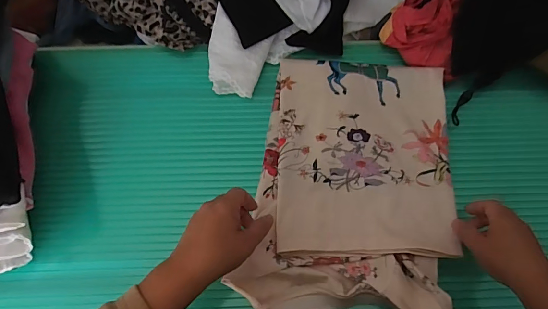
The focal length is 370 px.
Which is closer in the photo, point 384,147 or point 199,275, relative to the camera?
point 199,275

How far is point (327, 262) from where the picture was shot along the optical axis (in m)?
0.454

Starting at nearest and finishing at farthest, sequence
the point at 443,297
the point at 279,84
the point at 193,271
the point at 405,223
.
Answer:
the point at 193,271 → the point at 443,297 → the point at 405,223 → the point at 279,84

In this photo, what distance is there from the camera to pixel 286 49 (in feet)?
1.885

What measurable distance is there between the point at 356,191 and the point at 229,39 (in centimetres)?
28.4

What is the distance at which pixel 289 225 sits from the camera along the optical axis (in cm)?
46.9

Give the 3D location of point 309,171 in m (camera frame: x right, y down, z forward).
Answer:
(0.048, 0.024, 0.497)

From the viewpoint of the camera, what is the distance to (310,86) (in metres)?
0.544

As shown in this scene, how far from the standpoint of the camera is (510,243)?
0.388 m

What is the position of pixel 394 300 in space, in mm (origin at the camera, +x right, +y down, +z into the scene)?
(138, 168, 415)

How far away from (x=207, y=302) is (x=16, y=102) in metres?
0.363

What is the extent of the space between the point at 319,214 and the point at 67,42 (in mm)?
534

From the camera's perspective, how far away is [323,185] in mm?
494

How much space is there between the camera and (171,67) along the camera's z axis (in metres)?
0.586

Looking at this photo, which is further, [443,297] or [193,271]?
[443,297]

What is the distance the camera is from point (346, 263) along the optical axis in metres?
0.456

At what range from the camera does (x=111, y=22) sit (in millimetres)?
636

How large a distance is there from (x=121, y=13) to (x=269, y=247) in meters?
0.442

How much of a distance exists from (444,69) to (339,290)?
14.31 inches

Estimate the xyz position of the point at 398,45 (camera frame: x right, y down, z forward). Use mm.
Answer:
(193, -167, 581)

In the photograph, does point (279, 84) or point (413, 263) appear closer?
point (413, 263)

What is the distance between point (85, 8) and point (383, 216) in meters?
0.599

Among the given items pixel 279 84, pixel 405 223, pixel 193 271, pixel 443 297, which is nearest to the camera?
pixel 193 271
